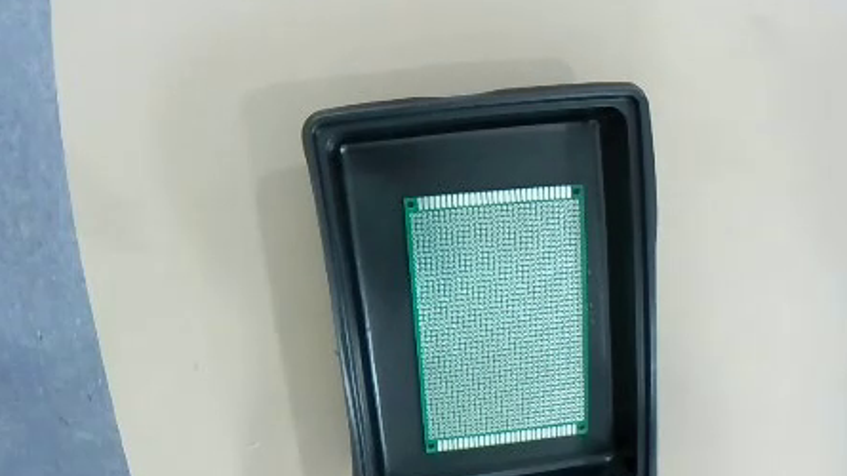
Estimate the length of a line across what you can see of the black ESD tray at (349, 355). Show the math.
Physical size ≈ 13.4 cm
Edge pixels: (335, 330), (656, 287)
Size in pixels = √((656 − 335)² + (330 − 287)²) = 324 px
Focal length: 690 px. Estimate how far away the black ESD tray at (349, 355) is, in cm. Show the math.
Depth = focal length × physical size / size in pixels = 690 × 13.4 / 324 = 28.5 cm
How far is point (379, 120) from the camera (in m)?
0.251
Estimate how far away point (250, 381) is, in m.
0.310
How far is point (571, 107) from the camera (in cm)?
25.3
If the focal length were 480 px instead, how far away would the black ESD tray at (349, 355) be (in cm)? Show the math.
Depth = focal length × physical size / size in pixels = 480 × 13.4 / 324 = 19.9 cm
